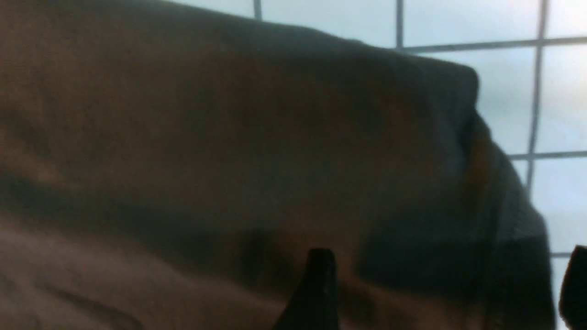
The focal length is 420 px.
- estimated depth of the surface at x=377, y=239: 15.0cm.
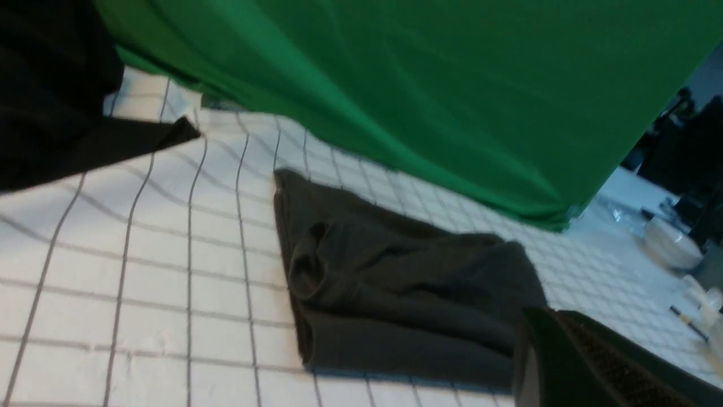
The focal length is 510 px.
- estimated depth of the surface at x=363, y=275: 47.2cm.
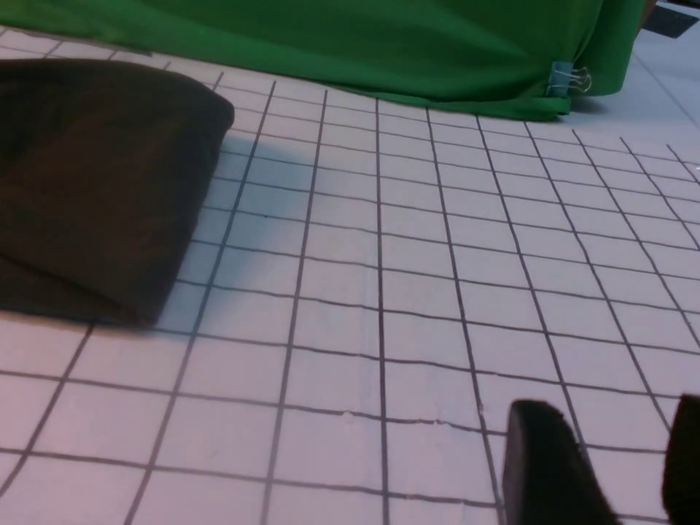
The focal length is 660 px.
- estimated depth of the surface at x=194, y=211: 38.7cm.
